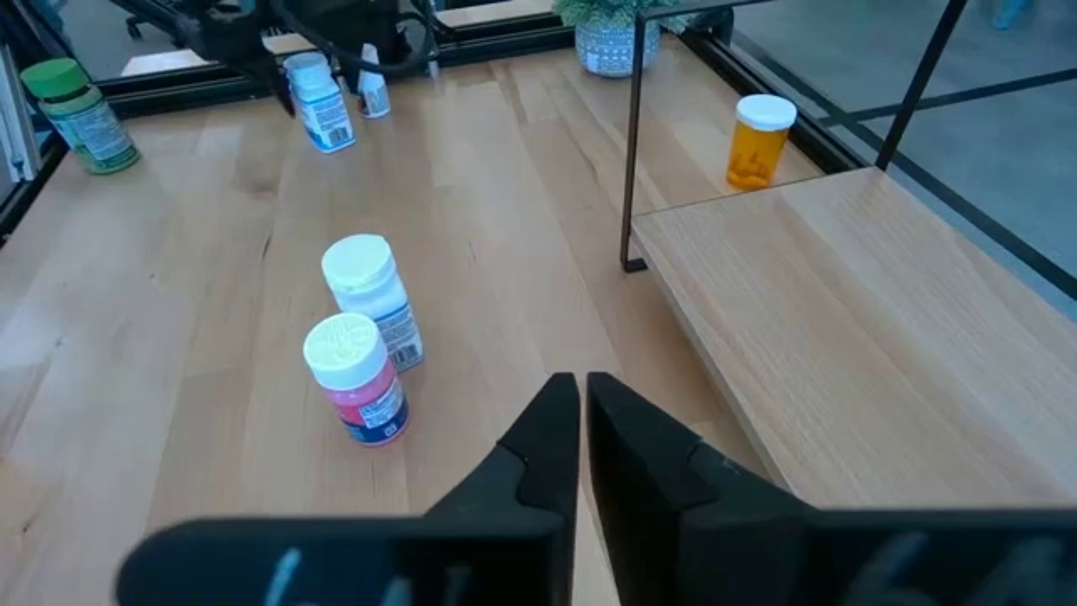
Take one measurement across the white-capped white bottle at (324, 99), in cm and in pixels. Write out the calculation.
True span: about 4.4 cm
Opposite edges: (296, 109), (341, 94)
Span in the image = sqrt((341 - 296)^2 + (109 - 94)^2) = 47 px
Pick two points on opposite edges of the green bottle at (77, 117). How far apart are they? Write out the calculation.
True span: about 4.9 cm
Opposite edges: (58, 130), (104, 99)
Span in the image = sqrt((104 - 58)^2 + (130 - 99)^2) = 55 px
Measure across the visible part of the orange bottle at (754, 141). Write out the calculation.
True span: about 3.9 cm
Opposite edges: (734, 138), (783, 146)
Span in the image = sqrt((783 - 734)^2 + (146 - 138)^2) = 50 px
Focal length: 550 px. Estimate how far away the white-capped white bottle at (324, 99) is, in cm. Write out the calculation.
Distance from the camera = focal length * true span / span in the image = 550 * 4.4 / 47 = 51.5 cm
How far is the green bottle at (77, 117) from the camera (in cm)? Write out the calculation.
Distance from the camera = focal length * true span / span in the image = 550 * 4.9 / 55 = 49.0 cm
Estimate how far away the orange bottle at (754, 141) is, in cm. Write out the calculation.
Distance from the camera = focal length * true span / span in the image = 550 * 3.9 / 50 = 42.9 cm
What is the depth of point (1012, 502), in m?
0.229
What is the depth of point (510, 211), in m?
0.459
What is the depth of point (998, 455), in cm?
24.2
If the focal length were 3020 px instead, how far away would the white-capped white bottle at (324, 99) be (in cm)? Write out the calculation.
Distance from the camera = focal length * true span / span in the image = 3020 * 4.4 / 47 = 282.7 cm
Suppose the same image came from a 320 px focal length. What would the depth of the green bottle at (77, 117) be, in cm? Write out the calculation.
Distance from the camera = focal length * true span / span in the image = 320 * 4.9 / 55 = 28.5 cm
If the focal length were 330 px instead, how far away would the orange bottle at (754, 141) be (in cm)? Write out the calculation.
Distance from the camera = focal length * true span / span in the image = 330 * 3.9 / 50 = 25.7 cm
